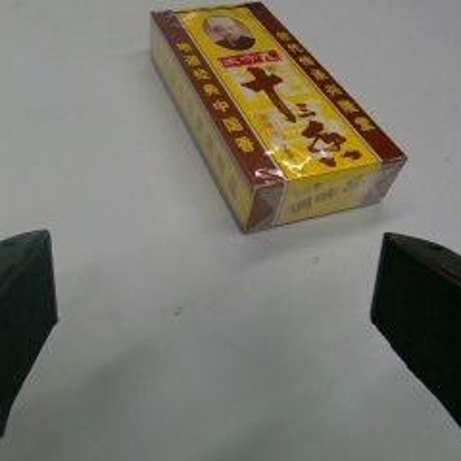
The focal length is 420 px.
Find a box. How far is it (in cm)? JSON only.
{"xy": [304, 160], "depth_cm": 13.7}
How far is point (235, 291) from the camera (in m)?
0.132
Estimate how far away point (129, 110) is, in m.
0.185
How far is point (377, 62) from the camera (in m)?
0.221
